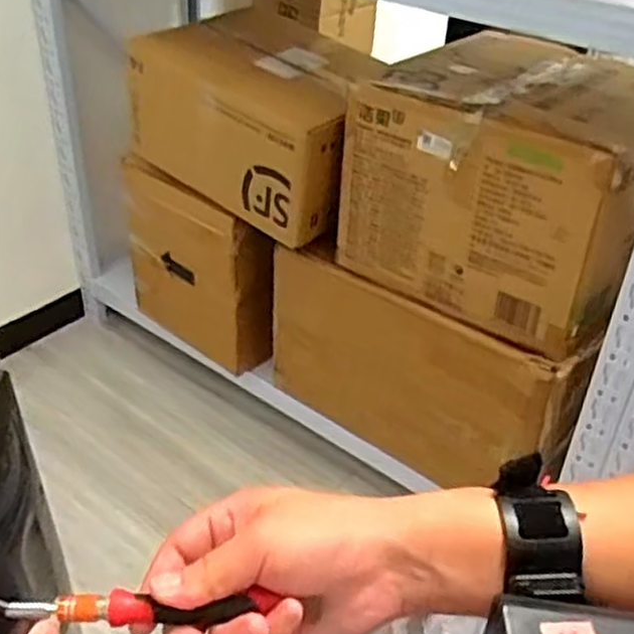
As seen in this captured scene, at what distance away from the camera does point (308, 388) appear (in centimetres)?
138.3

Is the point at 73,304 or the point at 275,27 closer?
the point at 275,27

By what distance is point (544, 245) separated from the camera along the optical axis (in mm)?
956

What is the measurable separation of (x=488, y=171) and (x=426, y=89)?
151 mm

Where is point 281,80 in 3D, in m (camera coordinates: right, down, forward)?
(-0.054, -0.357, 1.150)

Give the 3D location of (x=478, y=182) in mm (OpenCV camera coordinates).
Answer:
(206, -172, 979)

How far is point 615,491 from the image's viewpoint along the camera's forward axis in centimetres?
38.3

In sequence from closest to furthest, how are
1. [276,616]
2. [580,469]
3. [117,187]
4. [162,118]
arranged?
[276,616]
[580,469]
[162,118]
[117,187]

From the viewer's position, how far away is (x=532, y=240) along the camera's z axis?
957 mm

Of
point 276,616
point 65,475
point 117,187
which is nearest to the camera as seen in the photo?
point 276,616

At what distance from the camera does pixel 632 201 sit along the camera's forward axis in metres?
0.938

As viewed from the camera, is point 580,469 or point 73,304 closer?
point 580,469

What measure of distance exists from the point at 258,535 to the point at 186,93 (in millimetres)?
960

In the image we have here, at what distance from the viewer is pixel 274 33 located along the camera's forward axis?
1.293 meters

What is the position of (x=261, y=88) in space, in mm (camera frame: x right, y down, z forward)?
(-83, -340, 1136)

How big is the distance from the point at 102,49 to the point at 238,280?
57.9 centimetres

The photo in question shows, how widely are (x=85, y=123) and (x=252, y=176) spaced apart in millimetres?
575

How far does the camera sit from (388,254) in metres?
1.126

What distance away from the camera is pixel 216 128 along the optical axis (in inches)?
45.85

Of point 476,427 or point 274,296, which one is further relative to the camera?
point 274,296

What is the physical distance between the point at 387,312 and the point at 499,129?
1.142 feet

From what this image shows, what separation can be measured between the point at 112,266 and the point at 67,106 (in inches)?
14.60

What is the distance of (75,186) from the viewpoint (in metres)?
1.613
